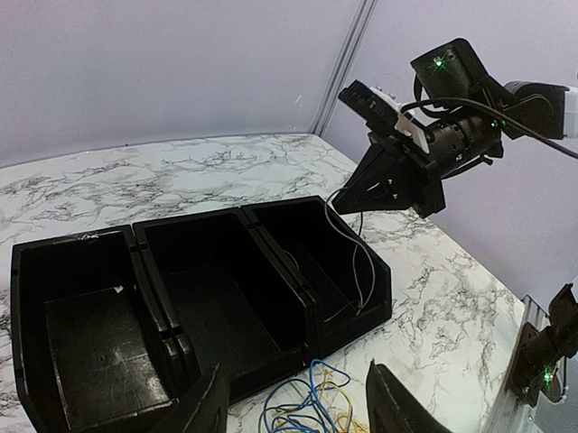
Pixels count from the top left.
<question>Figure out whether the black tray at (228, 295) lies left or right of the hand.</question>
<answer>left</answer>
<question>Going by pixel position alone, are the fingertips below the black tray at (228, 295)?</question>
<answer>yes</answer>
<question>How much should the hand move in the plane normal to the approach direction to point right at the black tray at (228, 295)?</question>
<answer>7.6 cm to the left, then 12.4 cm down</answer>
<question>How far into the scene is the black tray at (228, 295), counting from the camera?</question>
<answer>32.9 cm</answer>
